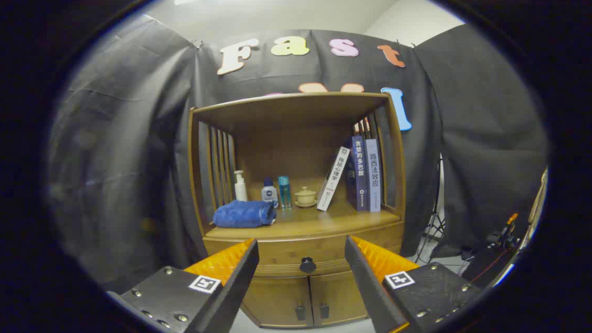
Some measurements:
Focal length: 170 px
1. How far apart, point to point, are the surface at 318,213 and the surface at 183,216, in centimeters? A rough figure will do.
Around 70 cm.
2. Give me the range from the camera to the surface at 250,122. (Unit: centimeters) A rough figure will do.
That's 58 cm.
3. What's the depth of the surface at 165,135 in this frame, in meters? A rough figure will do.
Estimated at 0.66 m.
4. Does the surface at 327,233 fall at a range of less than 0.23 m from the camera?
No.
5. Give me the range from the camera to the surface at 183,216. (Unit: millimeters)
About 719 mm from the camera.
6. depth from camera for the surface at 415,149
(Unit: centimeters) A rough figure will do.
That's 80 cm.
